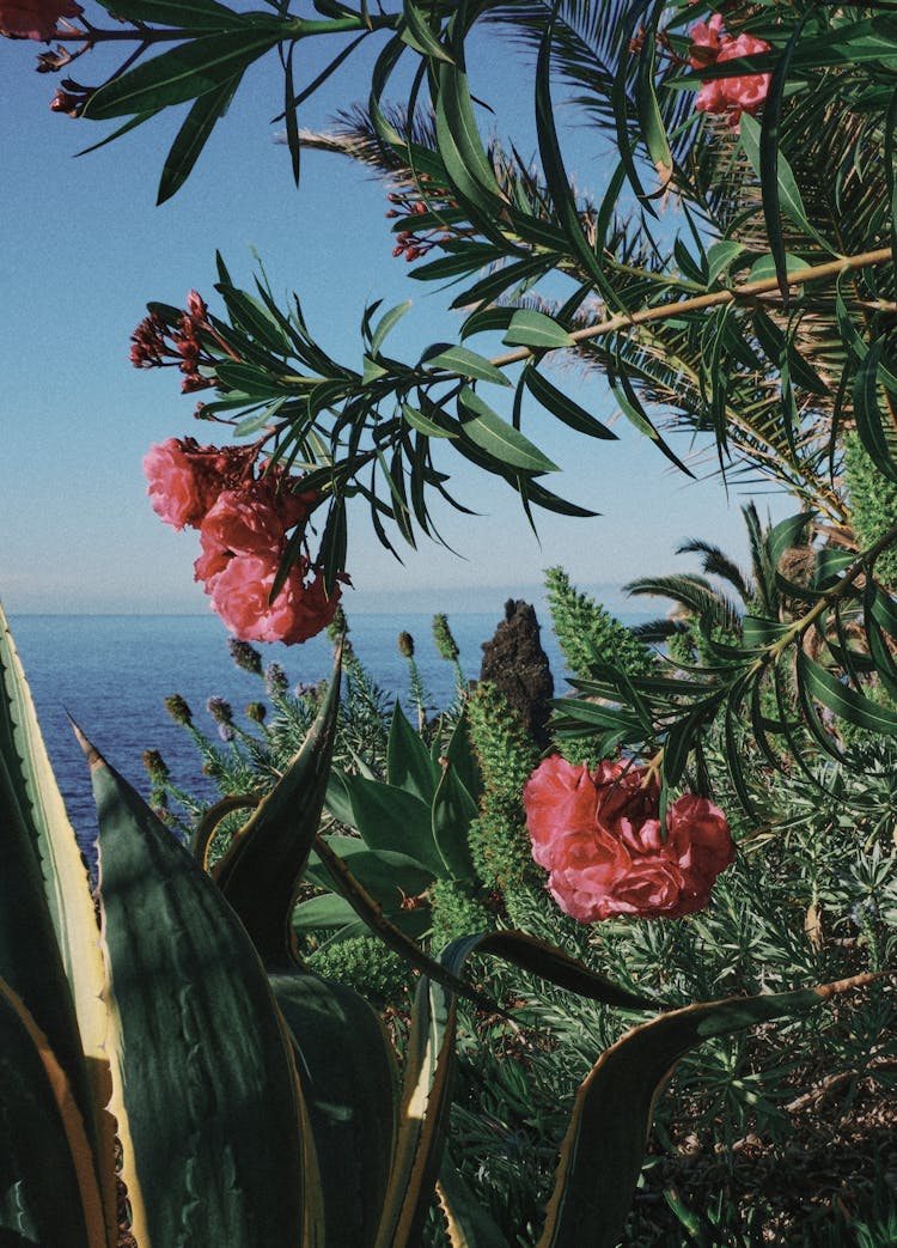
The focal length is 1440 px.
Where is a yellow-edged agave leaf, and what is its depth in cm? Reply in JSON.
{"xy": [282, 841], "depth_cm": 197.9}
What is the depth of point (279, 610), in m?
2.193
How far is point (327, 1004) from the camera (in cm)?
188.4
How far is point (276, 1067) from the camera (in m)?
1.697
